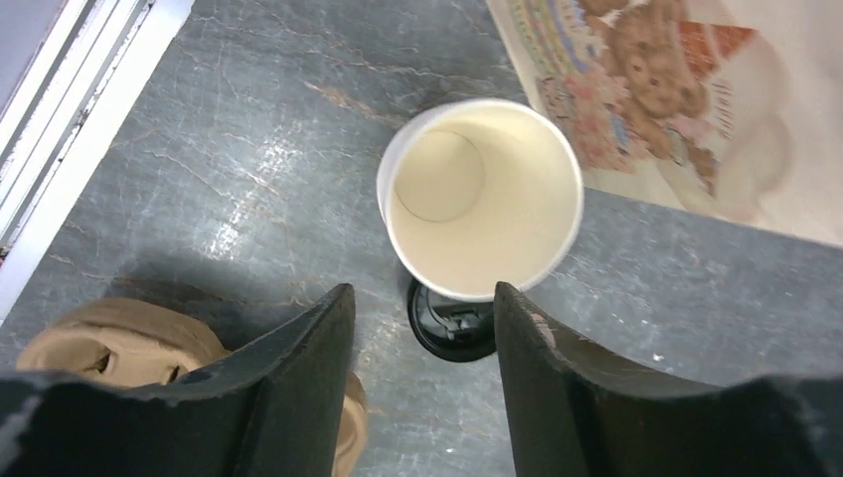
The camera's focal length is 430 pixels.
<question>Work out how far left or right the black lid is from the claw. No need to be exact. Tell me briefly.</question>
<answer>22mm to the right.</answer>
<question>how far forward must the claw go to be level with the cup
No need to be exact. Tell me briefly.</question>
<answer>141mm along the approach axis.</answer>
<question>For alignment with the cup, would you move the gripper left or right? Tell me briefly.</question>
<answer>Hmm, right.</answer>
